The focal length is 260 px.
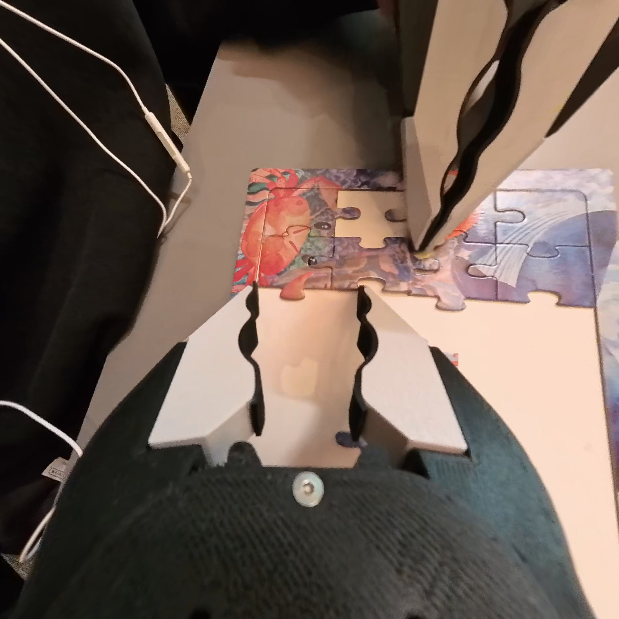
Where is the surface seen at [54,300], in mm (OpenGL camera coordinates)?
(-150, 5, -152)

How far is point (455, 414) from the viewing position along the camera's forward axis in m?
0.068

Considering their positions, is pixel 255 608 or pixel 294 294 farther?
pixel 294 294

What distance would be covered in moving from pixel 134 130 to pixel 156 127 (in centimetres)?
1.5

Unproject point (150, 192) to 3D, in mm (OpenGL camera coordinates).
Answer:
(-102, 75, -167)

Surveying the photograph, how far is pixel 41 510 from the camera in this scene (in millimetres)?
157

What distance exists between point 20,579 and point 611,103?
1.476 feet

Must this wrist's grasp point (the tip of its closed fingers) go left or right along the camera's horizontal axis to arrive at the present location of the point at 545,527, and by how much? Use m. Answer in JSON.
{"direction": "right", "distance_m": 0.044}

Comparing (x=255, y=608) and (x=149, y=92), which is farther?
(x=149, y=92)

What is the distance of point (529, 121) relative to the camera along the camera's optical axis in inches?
4.23

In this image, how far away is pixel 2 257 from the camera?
13.0 cm

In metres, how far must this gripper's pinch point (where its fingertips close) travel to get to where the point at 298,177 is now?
0.080

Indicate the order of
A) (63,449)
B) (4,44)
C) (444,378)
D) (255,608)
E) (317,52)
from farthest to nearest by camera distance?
(317,52) > (63,449) > (4,44) > (444,378) > (255,608)

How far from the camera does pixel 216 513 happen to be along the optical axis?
0.047 meters

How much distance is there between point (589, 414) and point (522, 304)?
0.060 meters

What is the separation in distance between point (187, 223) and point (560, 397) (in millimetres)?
242

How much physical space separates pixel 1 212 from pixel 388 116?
0.740ft

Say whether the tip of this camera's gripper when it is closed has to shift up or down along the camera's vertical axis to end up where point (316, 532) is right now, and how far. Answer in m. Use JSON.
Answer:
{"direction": "down", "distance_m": 0.052}

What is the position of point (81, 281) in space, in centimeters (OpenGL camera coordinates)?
(-13.7, 1.7, -15.6)

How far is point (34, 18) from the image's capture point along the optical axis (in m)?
0.126

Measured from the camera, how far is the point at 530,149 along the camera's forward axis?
113mm

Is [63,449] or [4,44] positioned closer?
[4,44]

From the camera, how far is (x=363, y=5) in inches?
7.39

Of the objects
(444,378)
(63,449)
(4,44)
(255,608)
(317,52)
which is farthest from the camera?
(317,52)

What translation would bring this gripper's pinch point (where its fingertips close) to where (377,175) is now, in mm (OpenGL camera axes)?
(44, 73, -17)

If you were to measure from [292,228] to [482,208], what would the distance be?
4.57 inches

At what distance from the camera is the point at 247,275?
0.168m
